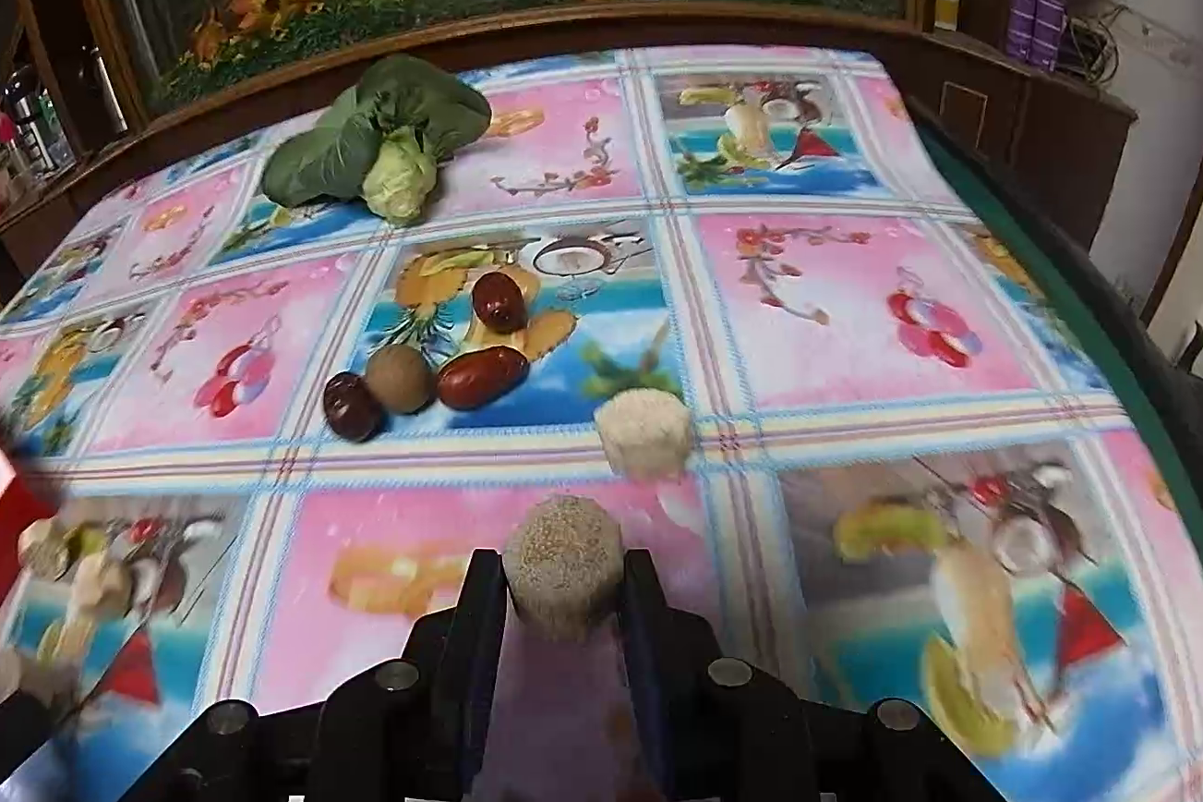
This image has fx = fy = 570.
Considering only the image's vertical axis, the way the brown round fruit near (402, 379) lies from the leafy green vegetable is down.
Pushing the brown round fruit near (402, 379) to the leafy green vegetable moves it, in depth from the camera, farther
